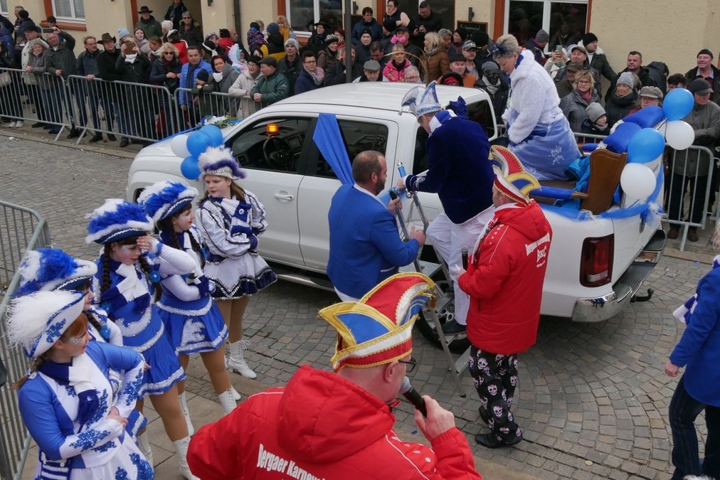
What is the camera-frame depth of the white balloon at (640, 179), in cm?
523.8
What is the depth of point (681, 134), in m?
6.207
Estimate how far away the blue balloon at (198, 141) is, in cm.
572.7
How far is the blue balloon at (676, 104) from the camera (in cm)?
610.5
